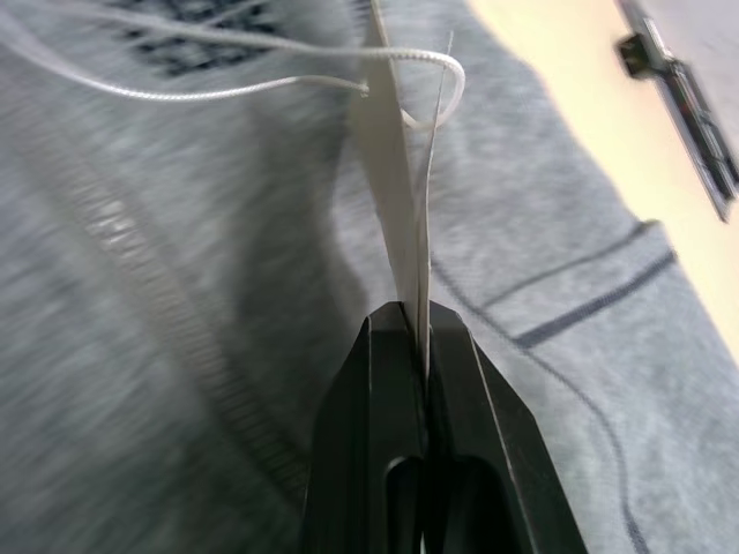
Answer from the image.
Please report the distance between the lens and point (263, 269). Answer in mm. 101 mm
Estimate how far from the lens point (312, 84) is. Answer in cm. 12.1 cm
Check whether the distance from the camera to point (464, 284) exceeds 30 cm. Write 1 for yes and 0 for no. 0
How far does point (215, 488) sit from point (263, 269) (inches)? 1.8 in
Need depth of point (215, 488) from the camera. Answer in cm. 8.4 cm
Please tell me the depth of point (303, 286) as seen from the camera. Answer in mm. 105 mm
